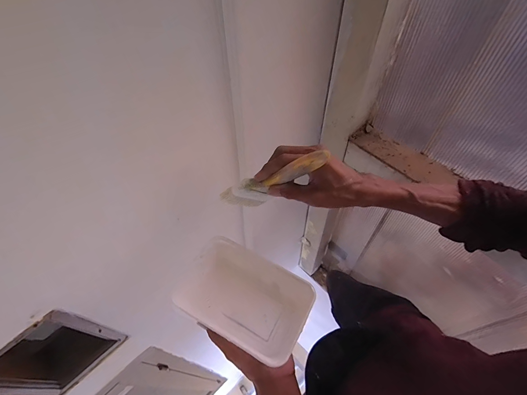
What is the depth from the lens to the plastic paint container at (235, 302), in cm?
39.1
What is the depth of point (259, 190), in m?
0.358
